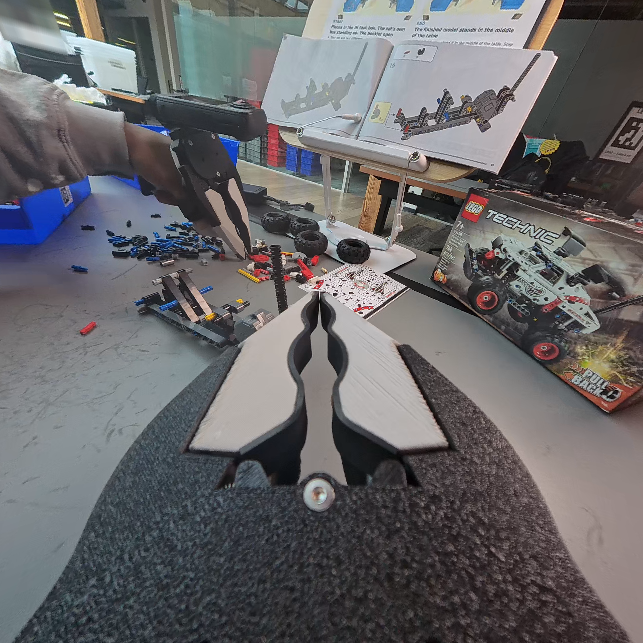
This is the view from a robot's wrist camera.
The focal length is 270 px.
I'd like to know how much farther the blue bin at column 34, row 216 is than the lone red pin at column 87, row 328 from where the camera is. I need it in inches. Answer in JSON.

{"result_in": 3.9}

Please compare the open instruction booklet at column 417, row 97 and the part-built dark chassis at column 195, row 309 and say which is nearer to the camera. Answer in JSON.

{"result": "part-built dark chassis"}

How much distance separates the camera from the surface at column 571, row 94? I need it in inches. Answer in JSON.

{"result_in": 96.0}

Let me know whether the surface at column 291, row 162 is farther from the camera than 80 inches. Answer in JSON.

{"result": true}

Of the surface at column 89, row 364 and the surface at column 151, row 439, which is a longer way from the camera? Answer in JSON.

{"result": "surface at column 89, row 364"}

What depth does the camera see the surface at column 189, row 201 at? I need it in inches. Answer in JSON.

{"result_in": 13.3}

